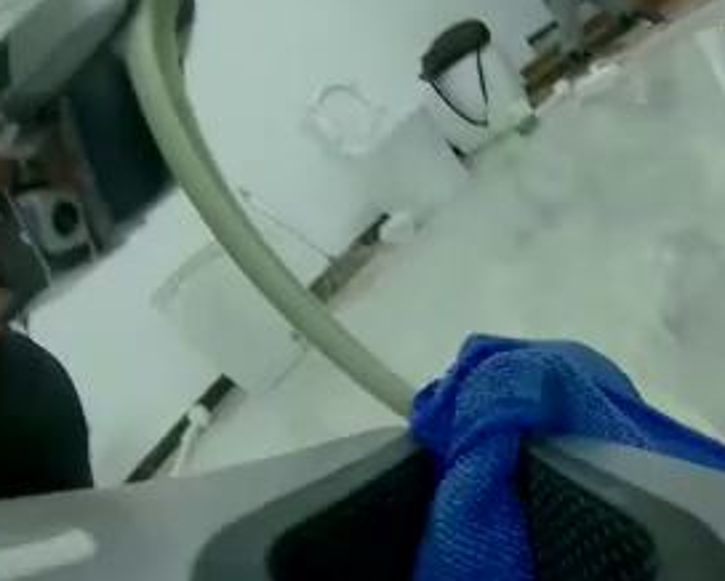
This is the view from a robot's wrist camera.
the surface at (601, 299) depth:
40.0 centimeters
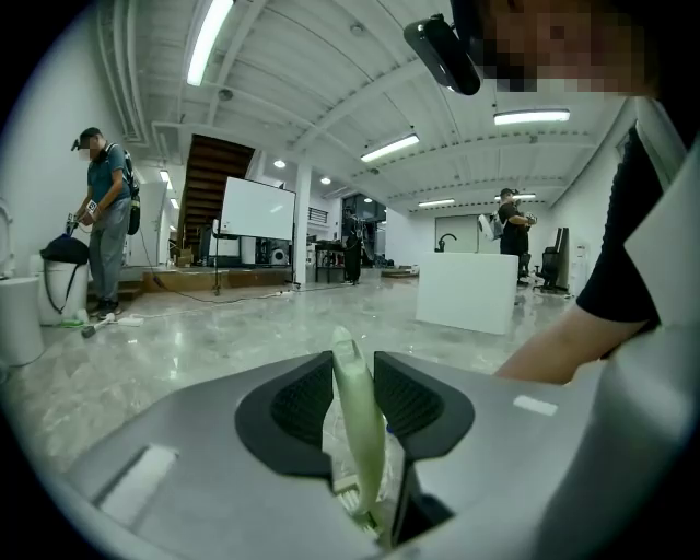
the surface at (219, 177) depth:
261.3 centimeters
